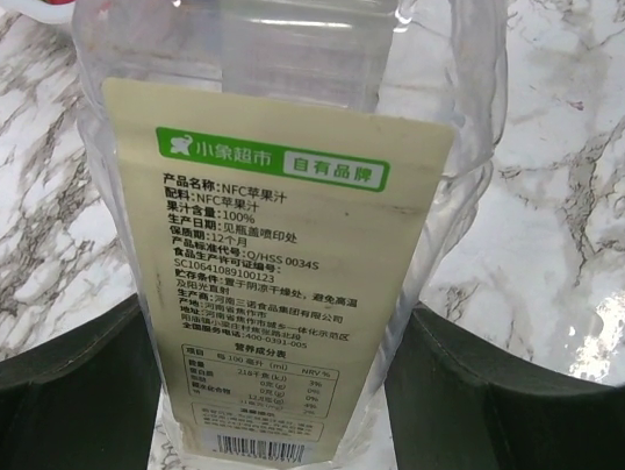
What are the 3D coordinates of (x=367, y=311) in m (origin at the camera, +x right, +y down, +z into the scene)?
(0.011, 0.015, 0.089)

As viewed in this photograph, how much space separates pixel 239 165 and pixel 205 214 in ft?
0.041

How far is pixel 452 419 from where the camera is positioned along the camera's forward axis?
7.7 centimetres

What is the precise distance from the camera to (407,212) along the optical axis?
0.071 metres

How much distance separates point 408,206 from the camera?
70mm

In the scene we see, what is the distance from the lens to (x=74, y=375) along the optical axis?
0.077 m

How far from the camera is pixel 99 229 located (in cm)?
33.7

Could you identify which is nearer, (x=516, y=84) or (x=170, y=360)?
(x=170, y=360)

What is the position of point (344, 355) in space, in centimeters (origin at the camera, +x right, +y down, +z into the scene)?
(0.7, 2.6, 10.0)

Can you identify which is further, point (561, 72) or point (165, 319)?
point (561, 72)

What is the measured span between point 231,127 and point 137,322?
0.065m

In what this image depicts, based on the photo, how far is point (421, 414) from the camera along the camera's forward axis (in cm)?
9.6

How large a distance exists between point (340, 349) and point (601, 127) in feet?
0.945

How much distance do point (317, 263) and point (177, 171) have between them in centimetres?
2.9

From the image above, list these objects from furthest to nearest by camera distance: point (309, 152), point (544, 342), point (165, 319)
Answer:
point (544, 342) > point (165, 319) > point (309, 152)

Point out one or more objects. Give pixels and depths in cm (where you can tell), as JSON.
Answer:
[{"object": "cream label", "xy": [292, 298], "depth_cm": 8.8}, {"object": "bottle", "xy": [270, 77]}]

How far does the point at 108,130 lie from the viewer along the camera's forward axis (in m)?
0.069

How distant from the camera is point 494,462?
0.062 m
